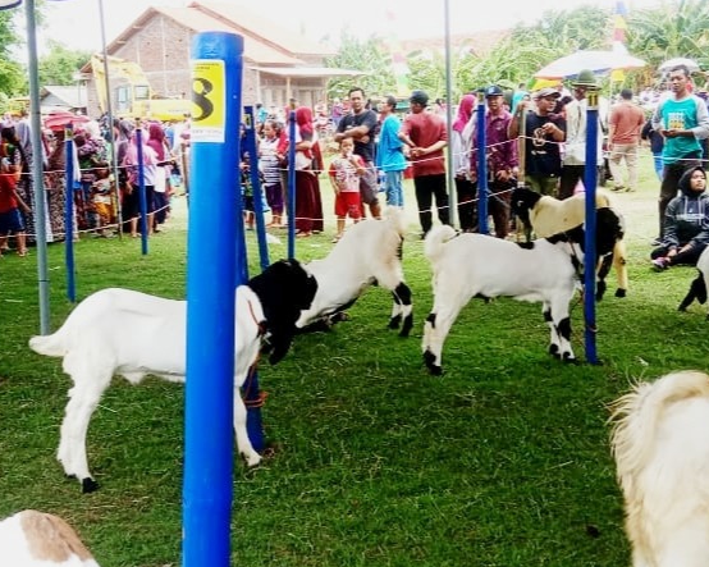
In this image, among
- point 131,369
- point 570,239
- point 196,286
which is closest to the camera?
point 196,286

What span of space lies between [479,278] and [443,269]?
280 mm

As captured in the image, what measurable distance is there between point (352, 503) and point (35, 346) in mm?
1985

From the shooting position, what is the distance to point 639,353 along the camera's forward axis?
257 inches

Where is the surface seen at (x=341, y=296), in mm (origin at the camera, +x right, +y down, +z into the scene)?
(-120, 113, 7150)

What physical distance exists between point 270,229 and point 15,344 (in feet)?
20.9

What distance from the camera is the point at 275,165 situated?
13.1 meters

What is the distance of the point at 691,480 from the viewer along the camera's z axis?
8.21ft

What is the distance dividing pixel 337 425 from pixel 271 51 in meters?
41.1

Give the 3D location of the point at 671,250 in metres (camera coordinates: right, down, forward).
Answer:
(3.59, -0.37, 9.79)

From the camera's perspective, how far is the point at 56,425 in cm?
521

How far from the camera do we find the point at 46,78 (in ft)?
164

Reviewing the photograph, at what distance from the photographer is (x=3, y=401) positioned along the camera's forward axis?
566 cm

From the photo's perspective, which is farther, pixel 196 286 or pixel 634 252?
pixel 634 252

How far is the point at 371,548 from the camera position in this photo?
12.2 feet

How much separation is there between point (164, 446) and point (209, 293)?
12.3ft

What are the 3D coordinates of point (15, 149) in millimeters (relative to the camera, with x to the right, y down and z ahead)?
(-5132, -2033, 12498)

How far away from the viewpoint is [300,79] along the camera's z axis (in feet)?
150

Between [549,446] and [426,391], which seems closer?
[549,446]

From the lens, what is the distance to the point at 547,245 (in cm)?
667

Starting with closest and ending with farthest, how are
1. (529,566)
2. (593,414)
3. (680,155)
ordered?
(529,566), (593,414), (680,155)

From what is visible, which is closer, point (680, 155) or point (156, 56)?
point (680, 155)

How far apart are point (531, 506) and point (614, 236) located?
364 cm
